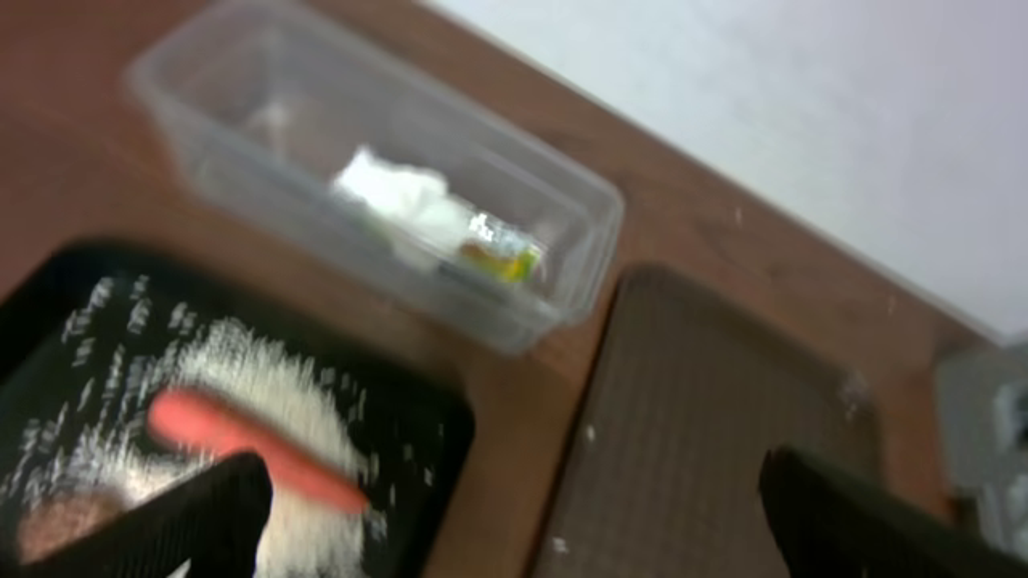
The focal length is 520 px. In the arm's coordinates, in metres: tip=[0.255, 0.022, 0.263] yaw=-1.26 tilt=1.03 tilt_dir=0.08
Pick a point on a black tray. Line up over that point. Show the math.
Black tray: at (412, 410)
Going straight down, the gripper lands at: (355, 558)
Gap right in the picture ≈ 0.024 m
Gap up in the picture ≈ 0.095 m
Picture right, in the arm's axes = (cos(yaw), sin(yaw)) = (cos(-1.26), sin(-1.26)) = (0.306, -0.952)
Picture up, in the arm's axes = (-sin(yaw), cos(yaw)) = (0.952, 0.306)
Move = gap right × picture right + gap up × picture up = 0.024 × (0.306, -0.952) + 0.095 × (0.952, 0.306) = (0.098, 0.006) m
Target = tip + move = (0.255, 0.022) + (0.098, 0.006) = (0.353, 0.028) m
Distance to move = √(0.098² + 0.006²) = 0.098 m
Lined up to begin with (within 0.02 m)? 0.098 ≥ 0.02, so no
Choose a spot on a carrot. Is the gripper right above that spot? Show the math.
Carrot: at (195, 419)
Going straight down, the gripper lands at: (355, 558)
Gap right in the picture ≈ -0.103 m
Gap up in the picture ≈ 0.066 m
Picture right, in the arm's axes = (cos(yaw), sin(yaw)) = (cos(-1.26), sin(-1.26)) = (0.306, -0.952)
Picture up, in the arm's axes = (-sin(yaw), cos(yaw)) = (0.952, 0.306)
Move = gap right × picture right + gap up × picture up = -0.103 × (0.306, -0.952) + 0.066 × (0.952, 0.306) = (0.031, 0.118) m
Target = tip + move = (0.255, 0.022) + (0.031, 0.118) = (0.286, 0.140) m
Distance to move = √(0.031² + 0.118²) = 0.122 m
Lined up (within 0.02 m)? 0.122 ≥ 0.02, so no
